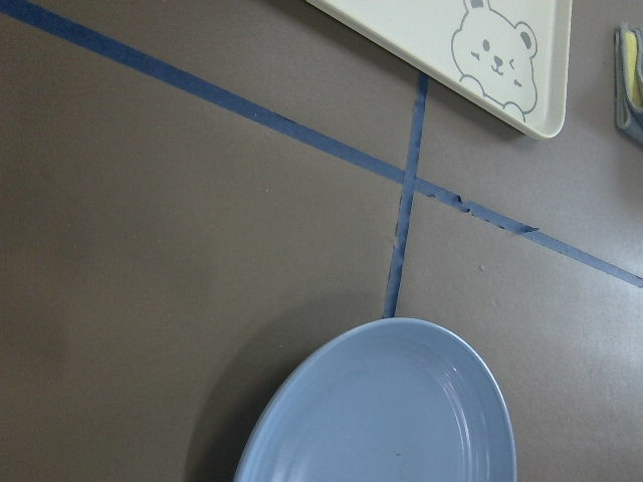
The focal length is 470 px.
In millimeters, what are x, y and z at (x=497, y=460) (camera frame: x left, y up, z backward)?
(-116, -143, -309)

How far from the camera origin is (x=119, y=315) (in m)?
0.21

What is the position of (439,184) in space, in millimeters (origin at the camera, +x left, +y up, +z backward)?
(-82, 42, -326)

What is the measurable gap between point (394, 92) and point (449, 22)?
0.08 metres

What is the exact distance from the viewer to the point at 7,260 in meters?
0.19

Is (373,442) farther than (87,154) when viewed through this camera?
Yes

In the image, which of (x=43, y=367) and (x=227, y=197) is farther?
(x=227, y=197)

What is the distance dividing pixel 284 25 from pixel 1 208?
6.88 inches

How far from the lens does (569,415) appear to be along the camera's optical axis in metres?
0.38

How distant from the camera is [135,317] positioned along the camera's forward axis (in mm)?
213

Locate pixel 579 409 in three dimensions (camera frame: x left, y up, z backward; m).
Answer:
(-0.216, -0.139, -0.392)

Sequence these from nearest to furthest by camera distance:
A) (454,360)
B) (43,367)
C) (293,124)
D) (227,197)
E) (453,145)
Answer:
(43,367)
(227,197)
(293,124)
(454,360)
(453,145)

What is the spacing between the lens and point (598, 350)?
1.362 feet

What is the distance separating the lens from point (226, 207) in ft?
0.79

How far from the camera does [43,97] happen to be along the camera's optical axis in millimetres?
200

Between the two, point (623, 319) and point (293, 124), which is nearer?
point (293, 124)

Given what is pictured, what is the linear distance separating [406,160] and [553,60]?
0.669ft

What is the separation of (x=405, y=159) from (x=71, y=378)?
0.23 meters

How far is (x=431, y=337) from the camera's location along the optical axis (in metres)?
0.28

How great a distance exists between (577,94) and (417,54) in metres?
0.21

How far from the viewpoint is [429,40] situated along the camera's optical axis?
32.6 cm

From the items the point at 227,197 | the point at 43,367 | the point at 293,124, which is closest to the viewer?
the point at 43,367

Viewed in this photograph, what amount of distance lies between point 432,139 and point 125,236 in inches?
8.39
